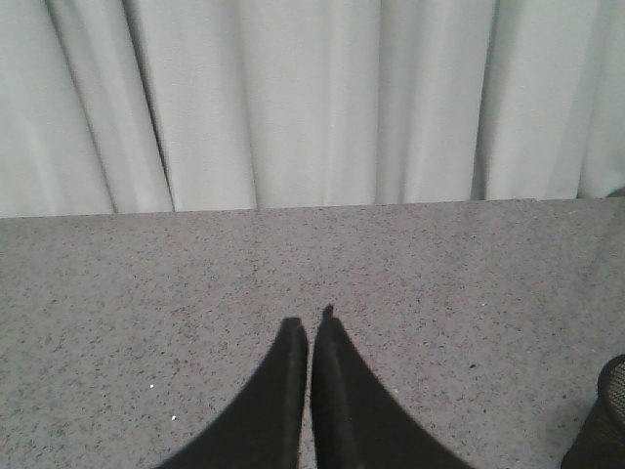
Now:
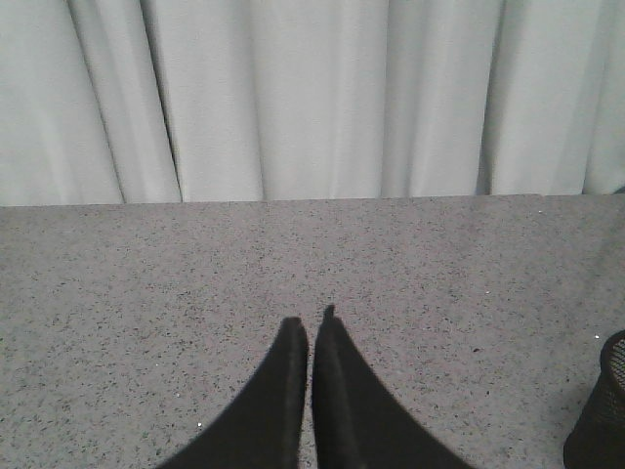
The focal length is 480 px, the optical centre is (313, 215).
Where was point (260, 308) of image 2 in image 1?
[255, 324]
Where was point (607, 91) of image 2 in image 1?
[602, 96]
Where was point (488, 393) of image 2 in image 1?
[485, 411]
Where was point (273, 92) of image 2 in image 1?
[266, 99]
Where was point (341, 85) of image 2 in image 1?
[335, 93]
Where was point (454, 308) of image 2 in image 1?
[450, 321]
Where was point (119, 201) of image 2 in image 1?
[110, 212]
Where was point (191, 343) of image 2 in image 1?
[186, 362]
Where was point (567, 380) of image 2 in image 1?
[564, 396]
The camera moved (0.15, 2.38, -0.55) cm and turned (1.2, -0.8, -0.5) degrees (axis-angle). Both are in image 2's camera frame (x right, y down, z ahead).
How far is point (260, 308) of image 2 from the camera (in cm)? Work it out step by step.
In image 1: (255, 324)
Lens distortion: small
Without the rotation = (255, 324) rotated by (-1.2, 0.8, 0.5) degrees = (261, 334)
Disparity in y = 334 - 308 = 26 px
Pixels from centre = 334 - 215 = 119 px
Depth = (focal length × move down - pixels from centre × move ahead) / disparity = (480 × 2.38 - 119 × (-0.55)) / 26 = (1142.4 - (-65.45)) / 26 = 1207.85 / 26 = 46.5 cm
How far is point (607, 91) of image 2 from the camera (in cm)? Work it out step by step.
In image 1: (602, 96)
Lens distortion: small
Without the rotation = (602, 96) rotated by (-1.2, 0.8, 0.5) degrees = (611, 108)
Disparity in y = 108 - 91 = 17 px
Pixels from centre = 108 - 215 = -107 px
Depth = (focal length × move down - pixels from centre × move ahead) / disparity = (480 × 2.38 - (-107) × (-0.55)) / 17 = (1142.4 - 58.85) / 17 = 1083.55 / 17 = 63.7 cm
